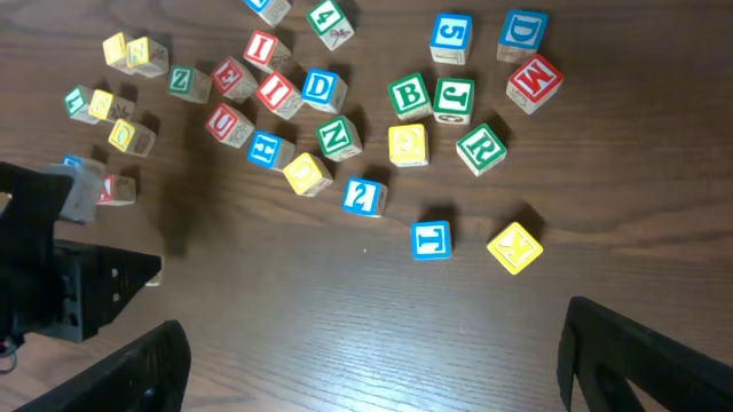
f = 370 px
**If the wooden block at (535, 80) were knocked directly away from the yellow-faced wooden cube at (408, 136), would it slide toward the left or right edge of the picture?
a: right
b: left**
a: right

**Suppose a detector swapped the horizontal pixel positions of the yellow-faced wooden cube at (408, 136) and the wooden block at (535, 80), with x growing rightward. Would the x-value it gives the wooden block at (535, 80) be too small or too large?
a: too small
b: too large**
a: too small

**With pixel rows counted downward from the top edge, which has the larger row number, the yellow cube at (515, 247) or the yellow-faced wooden cube at (408, 136)?
a: the yellow-faced wooden cube
b: the yellow cube**
b: the yellow cube

